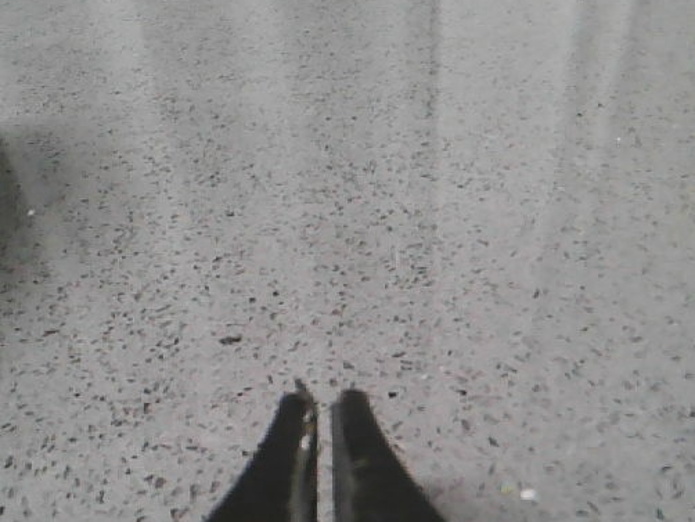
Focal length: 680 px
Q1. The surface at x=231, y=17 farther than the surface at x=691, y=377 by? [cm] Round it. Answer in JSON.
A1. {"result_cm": 25}

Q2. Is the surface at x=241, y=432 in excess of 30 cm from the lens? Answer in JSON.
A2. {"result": false}

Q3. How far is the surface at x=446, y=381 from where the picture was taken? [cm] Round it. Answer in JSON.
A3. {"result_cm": 18}

